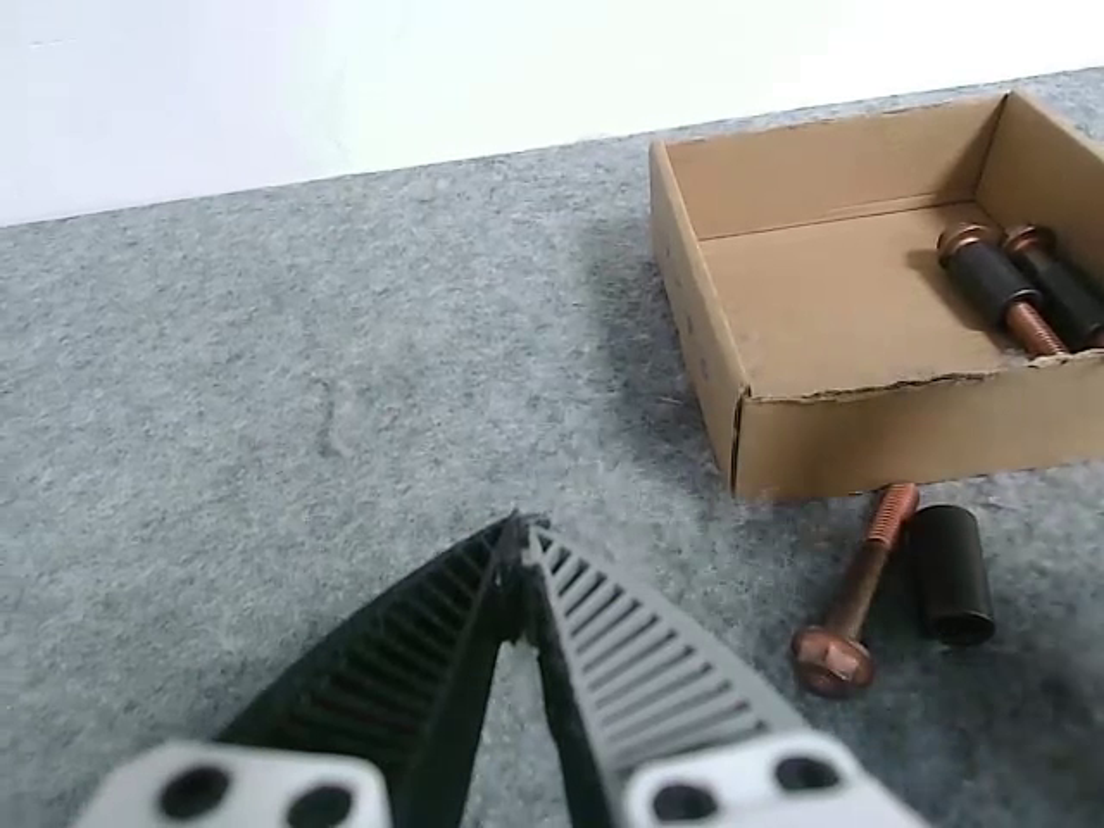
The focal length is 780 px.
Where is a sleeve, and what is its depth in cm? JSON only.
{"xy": [953, 575], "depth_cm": 20.3}
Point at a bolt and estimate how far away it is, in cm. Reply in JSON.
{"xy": [856, 595], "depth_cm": 20.8}
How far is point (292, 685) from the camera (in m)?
0.09
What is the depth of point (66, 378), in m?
0.34
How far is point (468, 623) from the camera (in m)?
0.10
